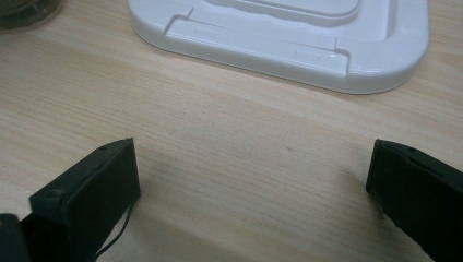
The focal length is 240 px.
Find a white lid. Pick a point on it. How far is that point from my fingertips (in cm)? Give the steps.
Where the fingertips would meet: pixel (249, 144), depth ~ 11.2 cm
White lid: pixel (284, 37), depth ~ 12.5 cm
Forward = object depth - fingertip depth = 12.5 - 11.2 = 1.3 cm
Right of the fingertips ~ 1.9 cm
Down from the fingertips ~ -5.6 cm
Distance = sqrt(forward**2 + right**2 + down**2) = sqrt(1.3**2 + 1.9**2 + (-5.6)**2) = 6.1 cm
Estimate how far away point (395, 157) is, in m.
0.070
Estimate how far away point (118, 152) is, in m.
0.070
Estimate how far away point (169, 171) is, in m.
0.100
